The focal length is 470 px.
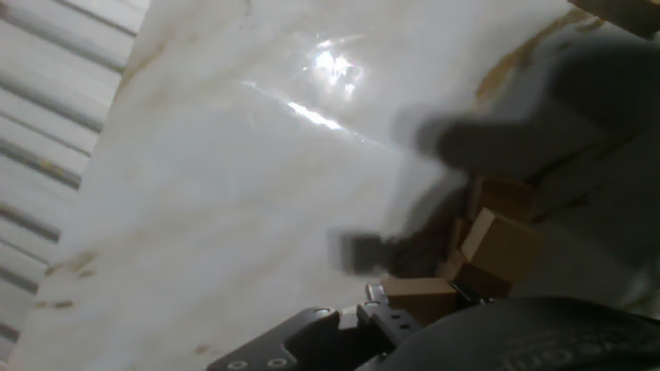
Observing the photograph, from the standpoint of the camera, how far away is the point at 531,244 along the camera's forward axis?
25.1cm

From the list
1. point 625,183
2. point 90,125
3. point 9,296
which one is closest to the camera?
point 625,183

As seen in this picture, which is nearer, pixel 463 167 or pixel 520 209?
pixel 520 209

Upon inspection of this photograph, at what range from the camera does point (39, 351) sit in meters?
0.349

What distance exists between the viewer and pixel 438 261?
313mm

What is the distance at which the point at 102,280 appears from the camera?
1.099ft

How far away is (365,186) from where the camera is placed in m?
0.309

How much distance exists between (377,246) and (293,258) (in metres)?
0.059

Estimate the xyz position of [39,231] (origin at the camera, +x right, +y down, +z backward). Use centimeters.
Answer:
(-21.2, 3.1, -33.4)

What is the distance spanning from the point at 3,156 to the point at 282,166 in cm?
19.8

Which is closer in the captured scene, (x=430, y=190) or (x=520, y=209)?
(x=520, y=209)

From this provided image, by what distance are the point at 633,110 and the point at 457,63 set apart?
11.2cm

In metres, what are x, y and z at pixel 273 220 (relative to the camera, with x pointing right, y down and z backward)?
(-0.043, 0.022, -0.318)

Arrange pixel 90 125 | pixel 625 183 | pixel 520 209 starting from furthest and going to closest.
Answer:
pixel 90 125
pixel 625 183
pixel 520 209

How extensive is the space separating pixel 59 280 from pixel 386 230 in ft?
0.780

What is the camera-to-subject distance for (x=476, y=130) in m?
0.298

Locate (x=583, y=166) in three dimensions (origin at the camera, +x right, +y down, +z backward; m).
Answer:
(0.156, -0.013, -0.297)

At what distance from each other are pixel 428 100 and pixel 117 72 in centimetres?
20.5

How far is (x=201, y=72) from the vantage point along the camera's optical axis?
305 millimetres

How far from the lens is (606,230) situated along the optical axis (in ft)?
0.993

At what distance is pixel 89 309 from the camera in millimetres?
340

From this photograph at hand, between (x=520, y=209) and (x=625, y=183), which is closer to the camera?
(x=520, y=209)

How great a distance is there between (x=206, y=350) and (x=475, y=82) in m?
0.262
